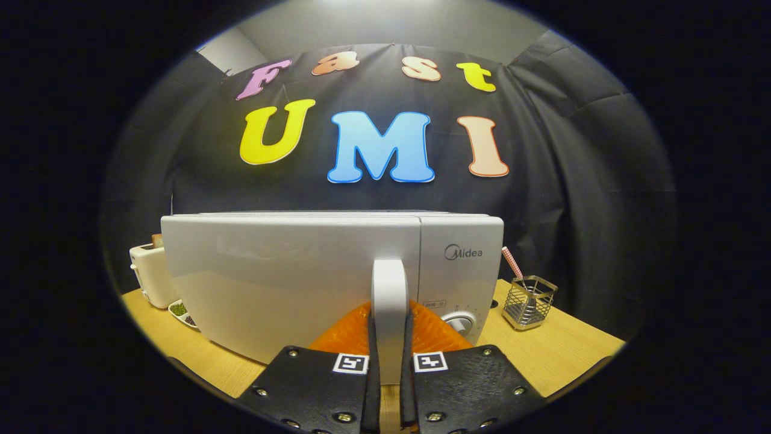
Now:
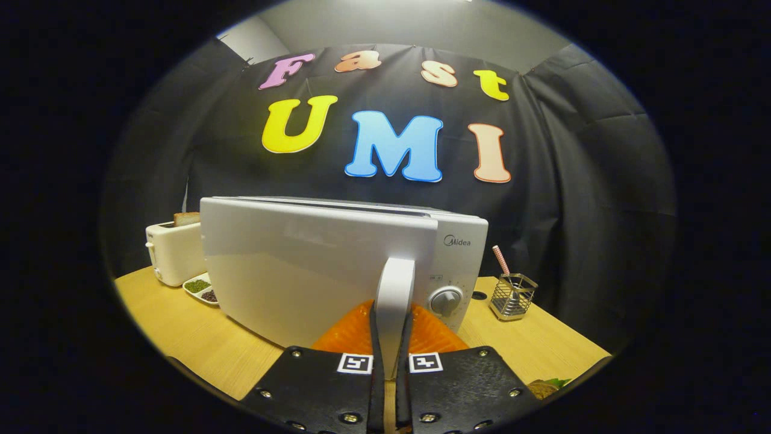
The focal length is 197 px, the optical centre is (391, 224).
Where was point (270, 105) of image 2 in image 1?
[247, 114]
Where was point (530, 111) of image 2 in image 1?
[519, 100]
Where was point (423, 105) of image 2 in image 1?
[406, 102]
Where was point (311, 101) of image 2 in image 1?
[287, 107]
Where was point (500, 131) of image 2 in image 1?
[491, 122]
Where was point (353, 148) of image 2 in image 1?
[335, 152]
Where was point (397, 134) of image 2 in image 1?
[382, 133]
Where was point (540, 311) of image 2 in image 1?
[560, 314]
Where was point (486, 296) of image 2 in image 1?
[498, 304]
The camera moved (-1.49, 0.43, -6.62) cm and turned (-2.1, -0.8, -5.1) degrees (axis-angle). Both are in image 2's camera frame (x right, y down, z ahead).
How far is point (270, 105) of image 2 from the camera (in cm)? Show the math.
Same point in image 1: (247, 114)
Lens distortion: too large to triangulate
Depth by eye ≈ 61.1 cm
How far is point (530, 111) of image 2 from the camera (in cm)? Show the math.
Same point in image 1: (519, 100)
Lens distortion: too large to triangulate
Depth by eye ≈ 62.8 cm
